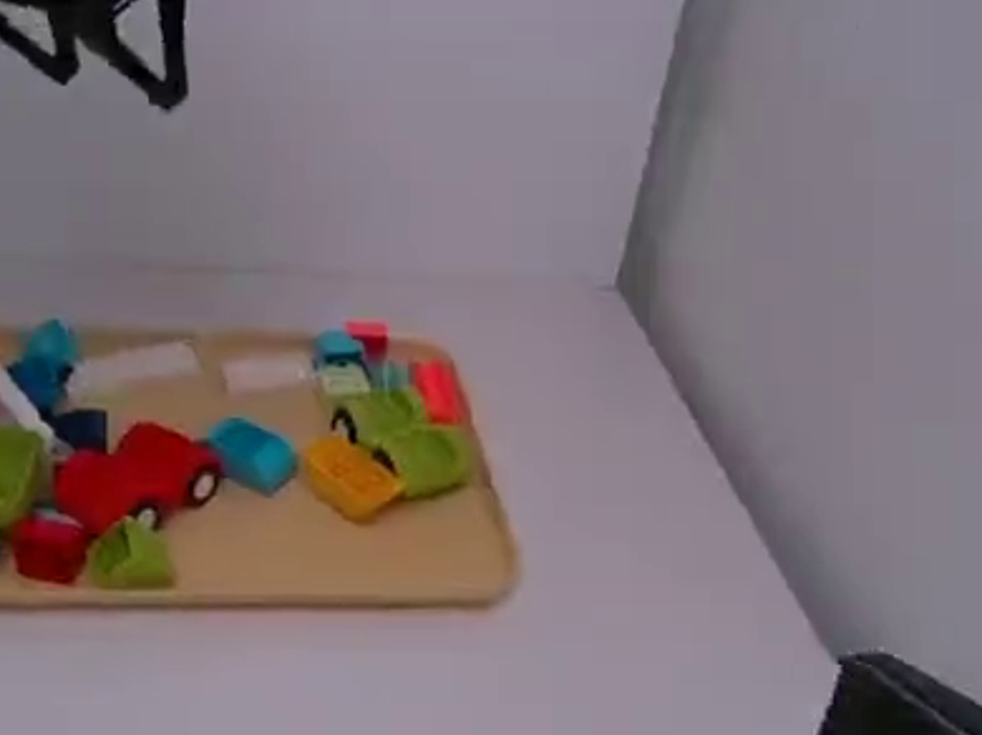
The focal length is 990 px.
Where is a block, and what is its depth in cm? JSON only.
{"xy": [258, 456], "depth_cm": 61.2}
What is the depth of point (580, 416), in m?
0.724
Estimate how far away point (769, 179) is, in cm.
68.7
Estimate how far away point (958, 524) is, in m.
0.488
